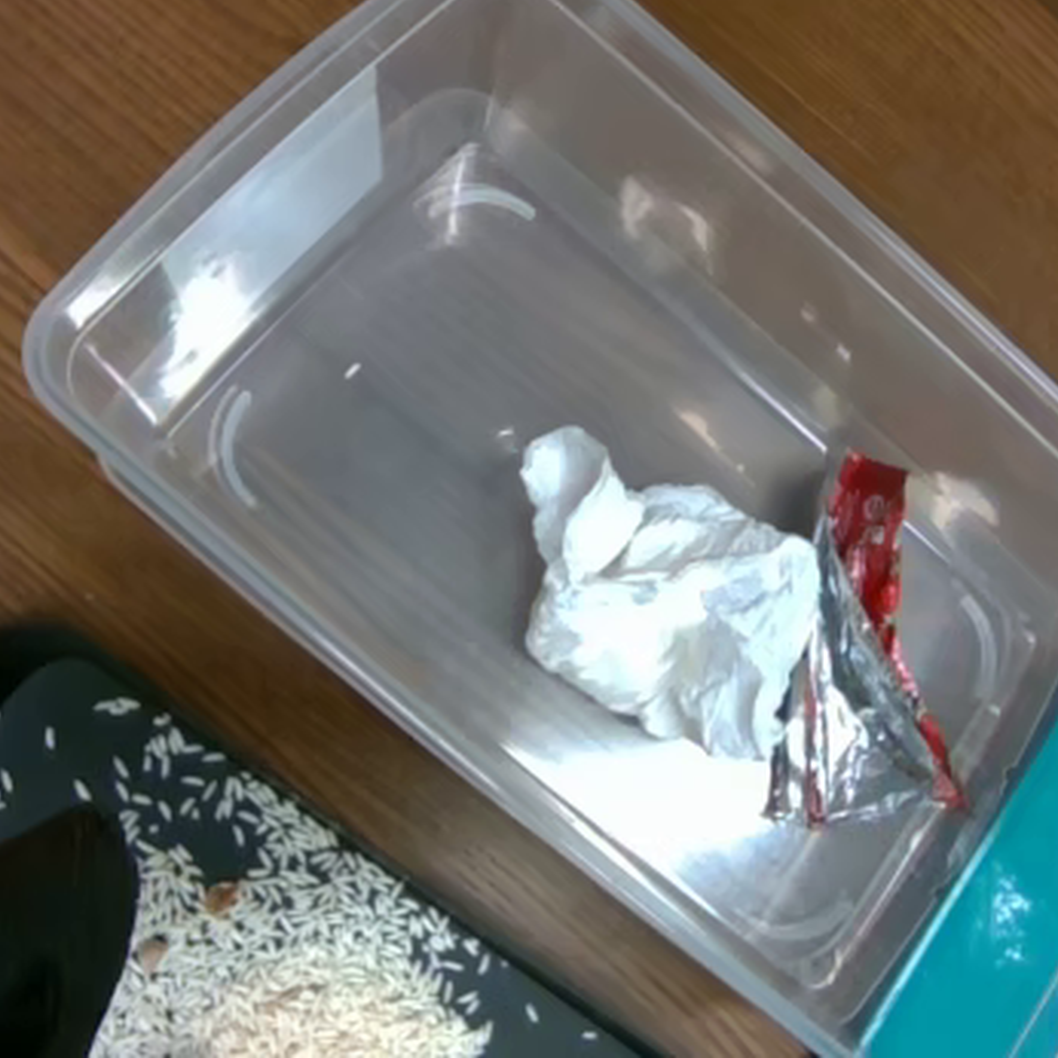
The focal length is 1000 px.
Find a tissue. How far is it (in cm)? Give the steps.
Location: (680, 585)
Edge pixels: (540, 546), (792, 663)
Size in the image = √((792 - 540)² + (663 - 546)²) = 278 px
Physical size ≈ 8.9 cm
Depth = focal length · physical size / size in the image = 1000 · 8.9 / 278 = 32.0 cm
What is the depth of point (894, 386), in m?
0.337
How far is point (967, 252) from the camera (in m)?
0.416
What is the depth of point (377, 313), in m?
0.344
